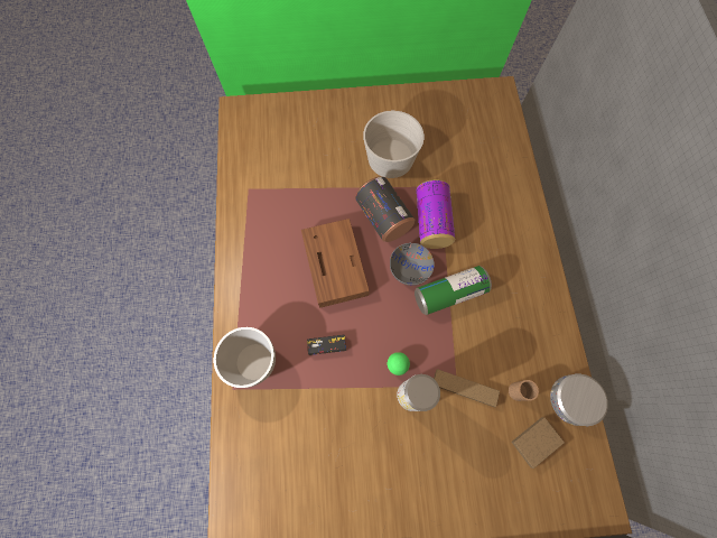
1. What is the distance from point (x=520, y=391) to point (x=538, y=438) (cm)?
9 cm.
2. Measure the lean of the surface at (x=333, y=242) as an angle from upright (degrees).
90°.
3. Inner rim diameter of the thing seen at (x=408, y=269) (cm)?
8 cm.
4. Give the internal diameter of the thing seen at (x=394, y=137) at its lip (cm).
11 cm.
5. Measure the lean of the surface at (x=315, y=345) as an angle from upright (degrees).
90°.
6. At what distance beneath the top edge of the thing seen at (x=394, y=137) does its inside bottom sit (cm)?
8 cm.
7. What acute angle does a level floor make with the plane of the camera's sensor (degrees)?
19°.
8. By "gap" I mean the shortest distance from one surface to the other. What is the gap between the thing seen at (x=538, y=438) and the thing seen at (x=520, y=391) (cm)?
4 cm.
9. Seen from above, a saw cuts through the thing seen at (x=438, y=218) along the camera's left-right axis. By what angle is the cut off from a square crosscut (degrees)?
1°.
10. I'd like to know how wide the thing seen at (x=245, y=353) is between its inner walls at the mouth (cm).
9 cm.
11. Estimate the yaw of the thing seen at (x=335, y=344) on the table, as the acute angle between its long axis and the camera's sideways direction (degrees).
7°.
